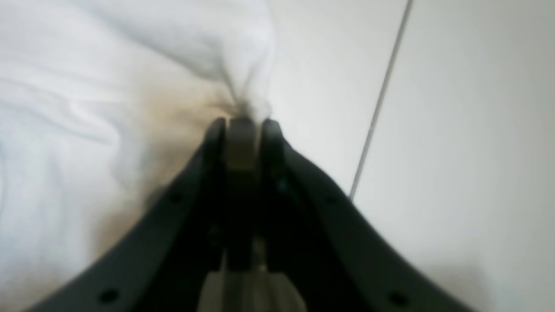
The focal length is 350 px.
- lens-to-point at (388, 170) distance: 4.7 inches
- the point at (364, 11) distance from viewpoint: 4.7 inches
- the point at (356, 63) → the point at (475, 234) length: 2.8 inches
